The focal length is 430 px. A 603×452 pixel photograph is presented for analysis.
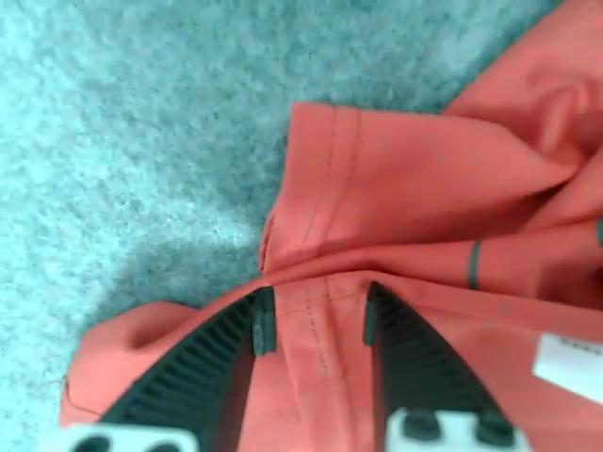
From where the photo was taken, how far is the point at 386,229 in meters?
0.15

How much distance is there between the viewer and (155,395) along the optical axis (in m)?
0.09

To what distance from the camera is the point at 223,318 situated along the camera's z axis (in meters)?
0.11

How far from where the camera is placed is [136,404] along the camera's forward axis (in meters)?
0.08

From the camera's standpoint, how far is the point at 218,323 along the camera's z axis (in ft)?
0.36

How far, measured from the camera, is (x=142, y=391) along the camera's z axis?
0.09m

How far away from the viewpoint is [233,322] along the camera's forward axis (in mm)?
112

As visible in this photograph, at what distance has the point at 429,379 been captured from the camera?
9.0 cm

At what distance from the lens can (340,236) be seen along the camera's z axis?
15.2 centimetres
